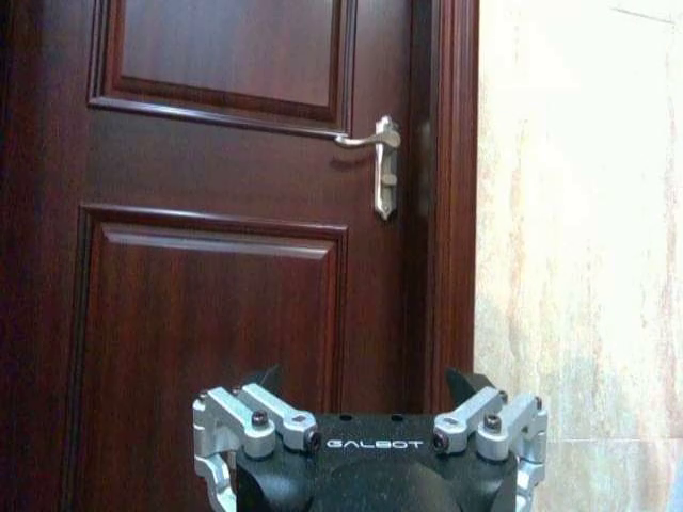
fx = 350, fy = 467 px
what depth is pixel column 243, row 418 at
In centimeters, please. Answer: 13.8
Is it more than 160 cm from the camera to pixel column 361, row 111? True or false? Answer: false
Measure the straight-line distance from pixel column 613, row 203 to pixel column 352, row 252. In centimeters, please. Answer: 48.1
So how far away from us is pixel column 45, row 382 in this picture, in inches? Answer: 21.6
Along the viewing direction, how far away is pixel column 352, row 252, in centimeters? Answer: 64.8
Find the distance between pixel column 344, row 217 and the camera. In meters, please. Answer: 0.648
